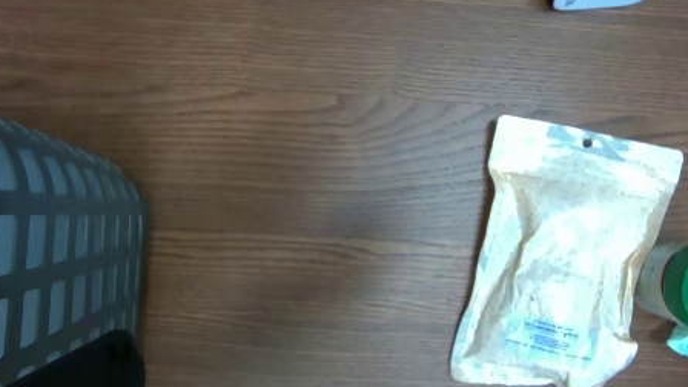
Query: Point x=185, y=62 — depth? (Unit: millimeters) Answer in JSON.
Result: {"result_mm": 439}
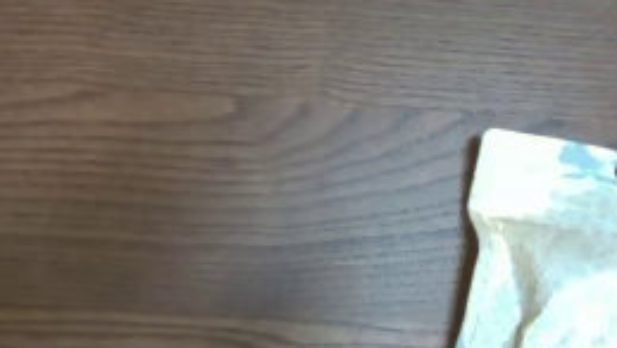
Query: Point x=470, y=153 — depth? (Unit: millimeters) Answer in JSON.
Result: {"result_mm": 439}
